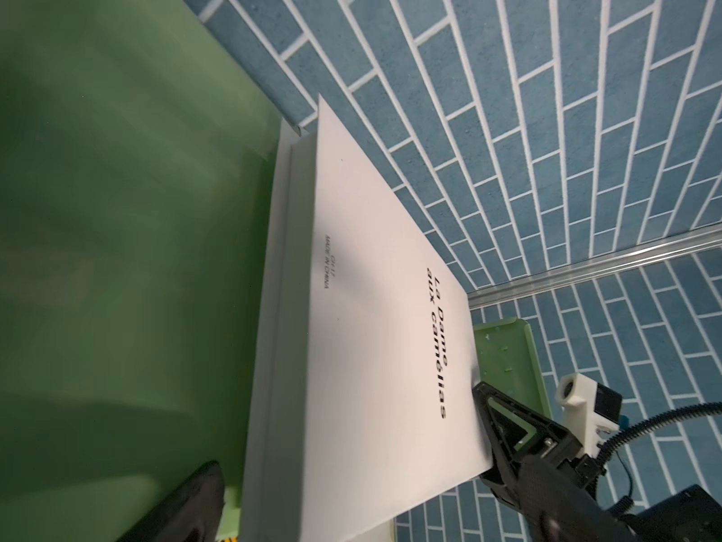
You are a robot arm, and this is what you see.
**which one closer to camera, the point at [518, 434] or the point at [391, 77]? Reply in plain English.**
Measured from the camera, the closer of the point at [518, 434] and the point at [391, 77] is the point at [518, 434].

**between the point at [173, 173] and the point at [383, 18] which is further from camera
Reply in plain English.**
Depth comparison of the point at [173, 173] and the point at [383, 18]: the farther is the point at [383, 18].

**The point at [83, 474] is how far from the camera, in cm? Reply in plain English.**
Relative to the camera, the point at [83, 474] sits at a depth of 7.5 centimeters.

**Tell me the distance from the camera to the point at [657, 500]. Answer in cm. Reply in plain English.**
Seen from the camera, the point at [657, 500] lies at a depth of 46.2 centimeters.

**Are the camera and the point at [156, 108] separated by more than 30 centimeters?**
No

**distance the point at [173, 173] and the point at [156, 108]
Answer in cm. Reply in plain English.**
A string stretched from the point at [173, 173] to the point at [156, 108] would measure 2.5 centimeters.

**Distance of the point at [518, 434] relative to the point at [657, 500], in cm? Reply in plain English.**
The real-world distance between the point at [657, 500] and the point at [518, 434] is approximately 45.0 centimeters.

